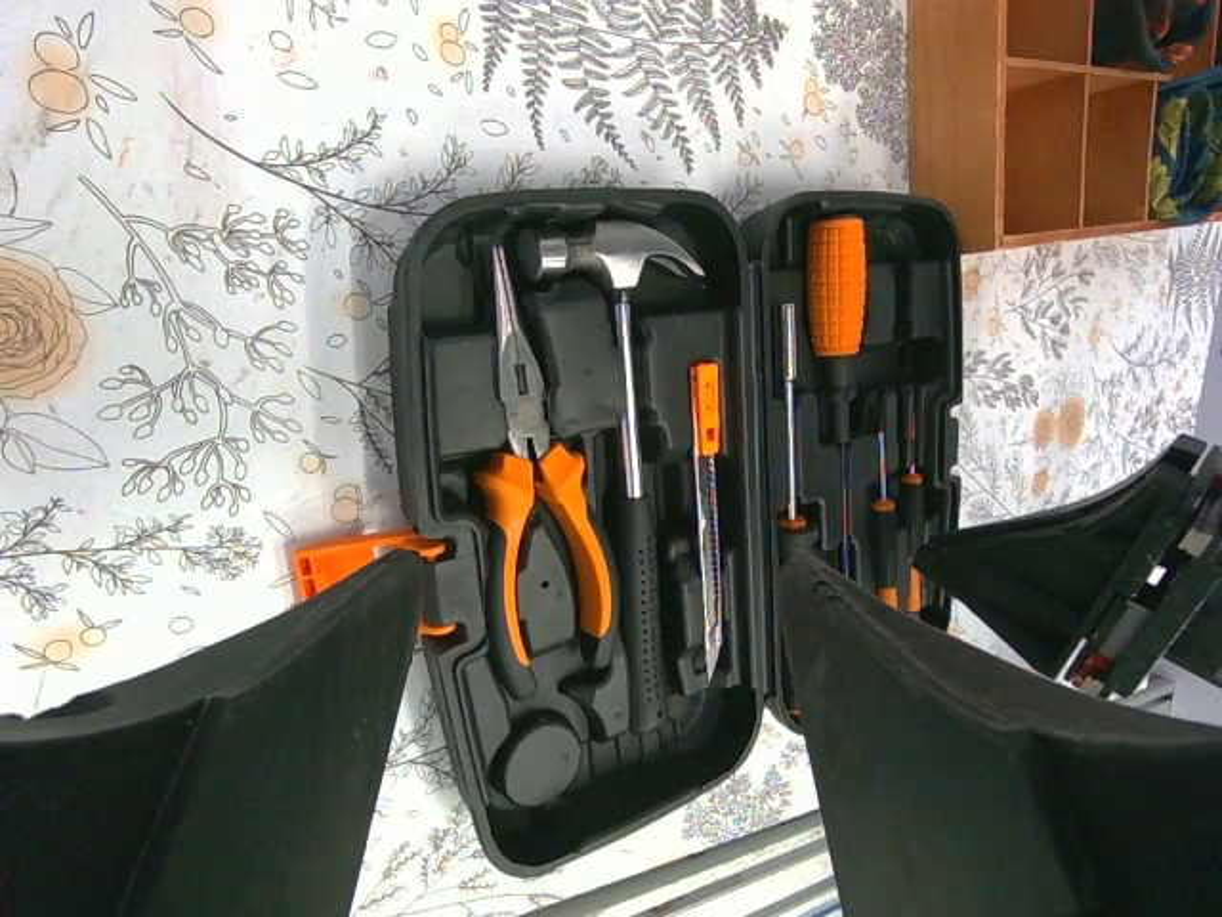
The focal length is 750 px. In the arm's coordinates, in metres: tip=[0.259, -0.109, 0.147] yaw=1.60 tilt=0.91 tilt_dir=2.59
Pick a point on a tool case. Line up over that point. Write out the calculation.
Tool case: at (558, 774)
Going straight down, the gripper lands at: (410, 484)
Gap right in the picture: about 0.059 m
Gap up in the picture: about -0.126 m
Picture right, in the arm's axes = (cos(yaw), sin(yaw)) = (cos(1.60), sin(1.60)) = (-0.029, 1.000)
Picture up, in the arm's axes = (-sin(yaw), cos(yaw)) = (-1.000, -0.029)
Move = gap right * picture right + gap up * picture up = 0.059 * (-0.029, 1.000) + (-0.126) * (-1.000, -0.029) = (0.124, 0.063) m
Goal = tip + move = (0.259, -0.109) + (0.124, 0.063) = (0.383, -0.046) m
Distance to move = sqrt(0.124^2 + 0.063^2) = 0.139 m
Lined up to begin with (within 0.02 m)? 0.139 >= 0.02, so no
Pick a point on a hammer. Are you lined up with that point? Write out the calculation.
Hammer: at (613, 253)
Going straight down, the gripper lands at: (410, 484)
Gap right in the picture: about 0.080 m
Gap up in the picture: about 0.078 m
Picture right, in the arm's axes = (cos(yaw), sin(yaw)) = (cos(1.60), sin(1.60)) = (-0.029, 1.000)
Picture up, in the arm's axes = (-sin(yaw), cos(yaw)) = (-1.000, -0.029)
Move = gap right * picture right + gap up * picture up = 0.080 * (-0.029, 1.000) + 0.078 * (-1.000, -0.029) = (-0.080, 0.078) m
Goal = tip + move = (0.259, -0.109) + (-0.080, 0.078) = (0.179, -0.031) m
Distance to move = sqrt((-0.080)^2 + 0.078^2) = 0.112 m
Lined up (within 0.02 m)? 0.112 >= 0.02, so no
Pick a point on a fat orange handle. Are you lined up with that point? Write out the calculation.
Fat orange handle: at (833, 239)
Going straight down, the gripper lands at: (410, 484)
Gap right in the picture: about 0.197 m
Gap up in the picture: about 0.092 m
Picture right, in the arm's axes = (cos(yaw), sin(yaw)) = (cos(1.60), sin(1.60)) = (-0.029, 1.000)
Picture up, in the arm's axes = (-sin(yaw), cos(yaw)) = (-1.000, -0.029)
Move = gap right * picture right + gap up * picture up = 0.197 * (-0.029, 1.000) + 0.092 * (-1.000, -0.029) = (-0.098, 0.194) m
Goal = tip + move = (0.259, -0.109) + (-0.098, 0.194) = (0.161, 0.085) m
Distance to move = sqrt((-0.098)^2 + 0.194^2) = 0.217 m
Lined up (within 0.02 m)? 0.217 >= 0.02, so no
